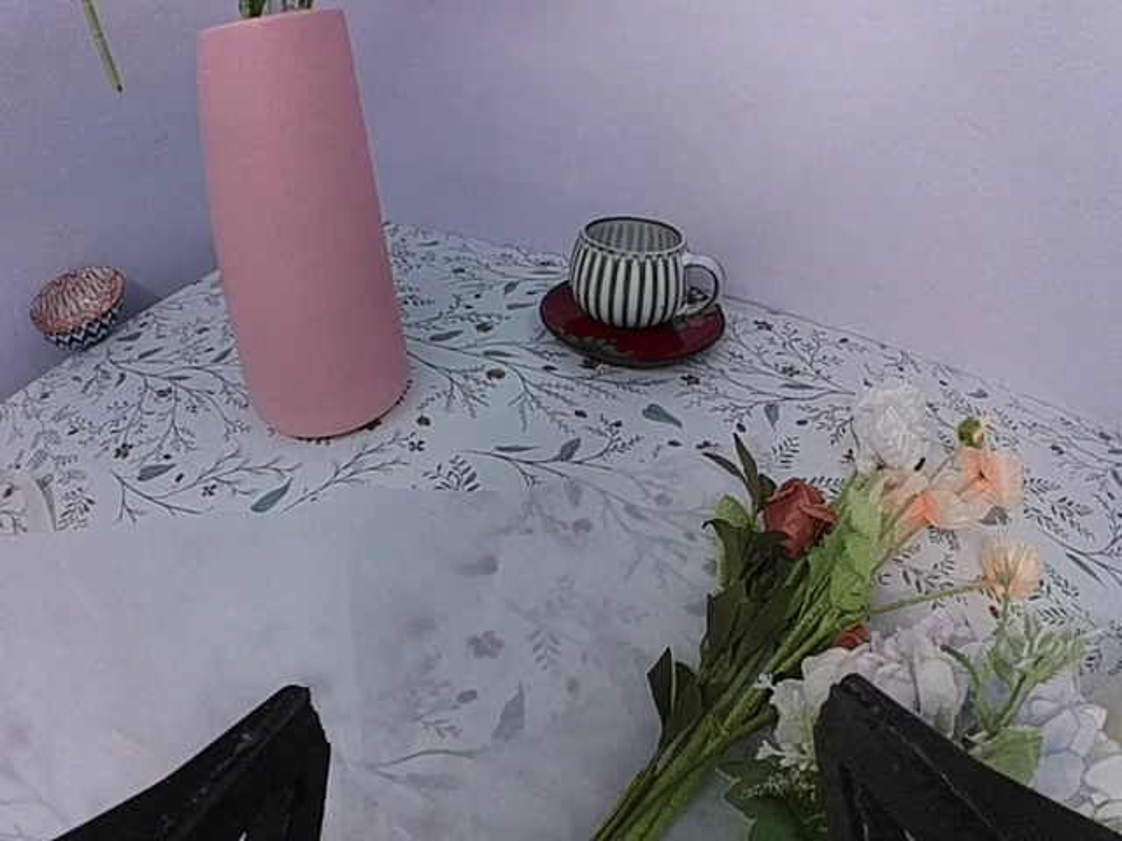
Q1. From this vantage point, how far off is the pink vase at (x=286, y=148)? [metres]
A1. approx. 0.274m

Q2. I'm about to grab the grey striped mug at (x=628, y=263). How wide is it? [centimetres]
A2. approx. 12.3cm

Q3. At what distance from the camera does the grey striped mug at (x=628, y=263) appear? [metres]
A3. approx. 0.446m

